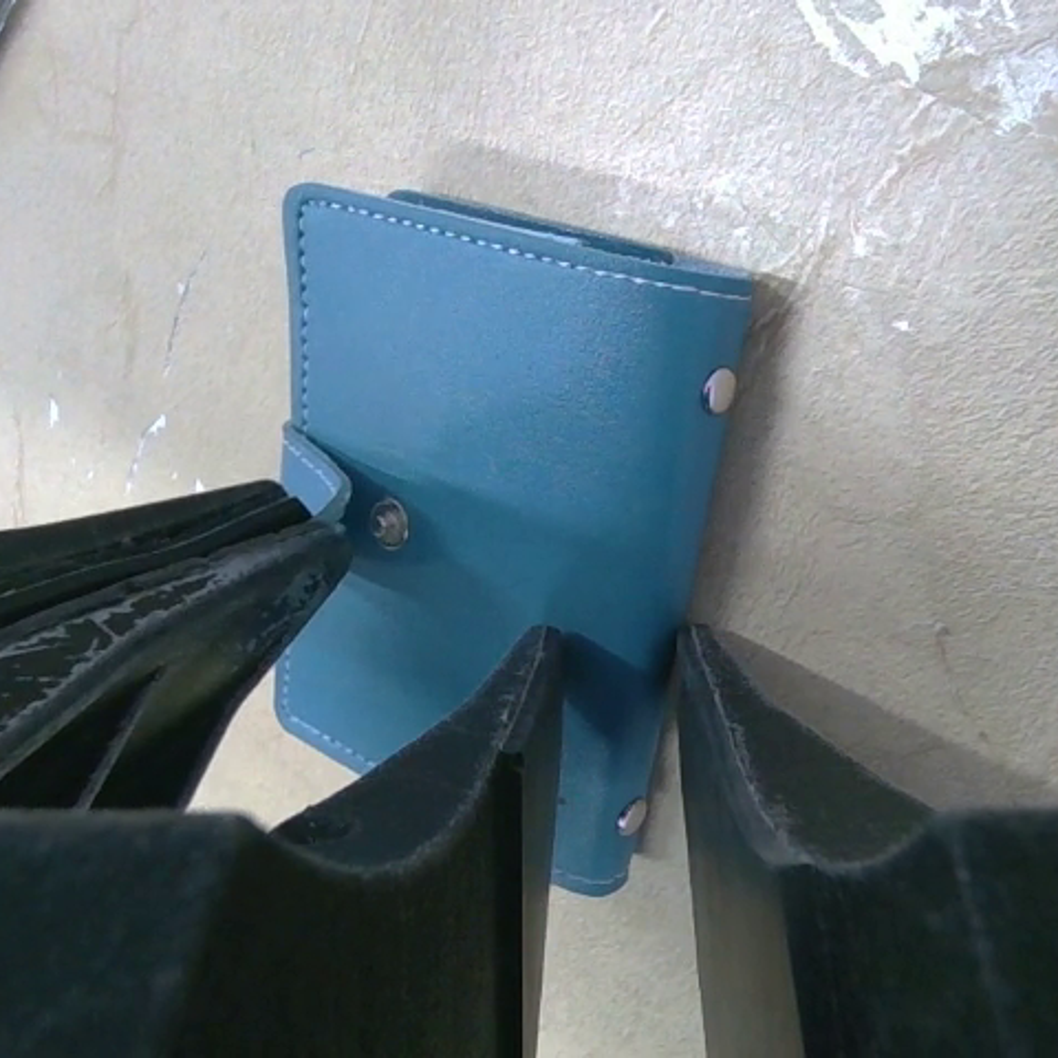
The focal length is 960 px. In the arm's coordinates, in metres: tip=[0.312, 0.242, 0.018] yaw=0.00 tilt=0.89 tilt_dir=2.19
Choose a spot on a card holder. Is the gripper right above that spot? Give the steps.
Card holder: at (516, 342)
Going straight down, the gripper lands at: (618, 643)
Error right in the picture ≈ -0.013 m
Error up in the picture ≈ 0.046 m
Picture right, in the arm's axes = (cos(yaw), sin(yaw)) = (cos(0.00), sin(0.00)) = (1.000, 0.000)
Picture up, in the arm's axes = (-sin(yaw), cos(yaw)) = (0.000, 1.000)
Move = error right * picture right + error up * picture up = -0.013 * (1.000, 0.000) + 0.046 * (0.000, 1.000) = (-0.013, 0.046) m
Target = tip + move = (0.312, 0.242) + (-0.013, 0.046) = (0.299, 0.288) m
Distance to move = sqrt((-0.013)^2 + 0.046^2) = 0.048 m
Lined up (within 0.02 m)? 0.048 >= 0.02, so no
